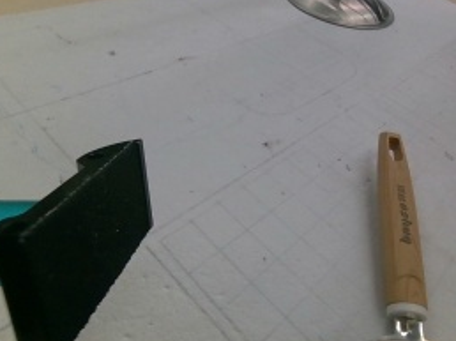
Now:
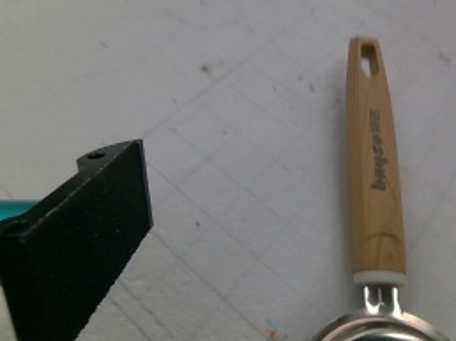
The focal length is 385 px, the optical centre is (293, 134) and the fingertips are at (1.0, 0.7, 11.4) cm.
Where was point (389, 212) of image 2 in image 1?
[414, 260]
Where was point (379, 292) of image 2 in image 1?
[407, 324]
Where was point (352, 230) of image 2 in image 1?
[384, 274]
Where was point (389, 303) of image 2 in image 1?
[415, 333]
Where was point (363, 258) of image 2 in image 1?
[395, 293]
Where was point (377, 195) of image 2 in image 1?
[404, 246]
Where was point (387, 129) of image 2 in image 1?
[411, 201]
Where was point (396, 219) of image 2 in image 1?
[420, 266]
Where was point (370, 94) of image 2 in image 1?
[397, 173]
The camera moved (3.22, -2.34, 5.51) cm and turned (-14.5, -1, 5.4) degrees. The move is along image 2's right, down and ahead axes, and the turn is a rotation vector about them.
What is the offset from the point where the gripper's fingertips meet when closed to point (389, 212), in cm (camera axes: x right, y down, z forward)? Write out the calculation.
Match in image 1: (414, 260)
Lens distortion: small
Corrected for the turn = (414, 260) rotated by (14.5, 1, -5.4) degrees = (422, 147)
Parallax in y = 147 - 212 = -65 px
Pixels from centre = 147 - 134 = 13 px
Depth = (focal length × move down - pixels from centre × move ahead) / parallax = (385 × (-2.34) - 13 × 5.51) / (-65) = (-900.9 - 71.63) / (-65) = -972.53 / (-65) = 15.0 cm
Right of the camera = (x - centre x) × depth / focal length = (389 - 293) × 15.0 / 385 = 3.7 cm
Down from the camera = (y - centre y) × depth / focal length = (212 - 134) × 15.0 / 385 = 3.0 cm
From the fingertips = (right, down, depth) - fingertips = (3.7, 3.0, 15.0) - (1.0, 0.7, 11.4) = (2.7, 2.3, 3.6) cm
If I closed now, would that point be between the fingertips? no
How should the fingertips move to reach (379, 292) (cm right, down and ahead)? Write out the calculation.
Match in image 1: (407, 324)
Lens distortion: small
Corrected for the turn = (407, 324) rotated by (14.5, 1, -5.4) degrees = (416, 204)
Parallax in y = 204 - 292 = -88 px
Pixels from centre = 204 - 134 = 70 px
Depth = (focal length × move down - pixels from centre × move ahead) / parallax = (385 × (-2.34) - 70 × 5.51) / (-88) = (-900.9 - 385.7) / (-88) = -1286.6 / (-88) = 14.6 cm
Right of the camera = (x - centre x) × depth / focal length = (379 - 293) × 14.6 / 385 = 3.3 cm
Down from the camera = (y - centre y) × depth / focal length = (292 - 134) × 14.6 / 385 = 6.0 cm
From the fingertips = (right, down, depth) - fingertips = (3.3, 6.0, 14.6) - (1.0, 0.7, 11.4) = (2.3, 5.3, 3.2) cm
If I closed now, would that point be between the fingertips? no
